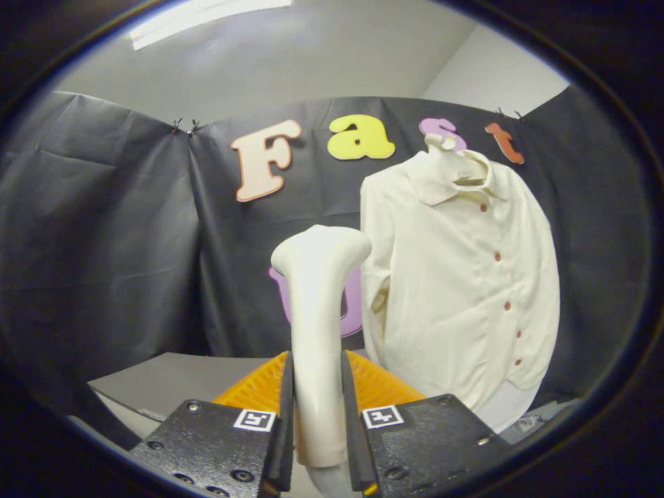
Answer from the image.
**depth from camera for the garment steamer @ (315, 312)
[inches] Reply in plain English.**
The camera sees the garment steamer @ (315, 312) at a depth of 5.6 inches.

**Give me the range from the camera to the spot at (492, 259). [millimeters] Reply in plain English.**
The spot at (492, 259) has a depth from the camera of 319 millimeters.

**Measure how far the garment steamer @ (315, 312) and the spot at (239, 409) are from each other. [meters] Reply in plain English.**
In the real scene, the garment steamer @ (315, 312) and the spot at (239, 409) are separated by 0.089 meters, point to point.

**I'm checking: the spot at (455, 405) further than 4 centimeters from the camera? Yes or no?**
yes

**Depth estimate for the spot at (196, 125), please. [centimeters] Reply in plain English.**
The spot at (196, 125) is at a depth of 73.7 centimeters.

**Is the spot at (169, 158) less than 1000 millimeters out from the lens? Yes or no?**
yes

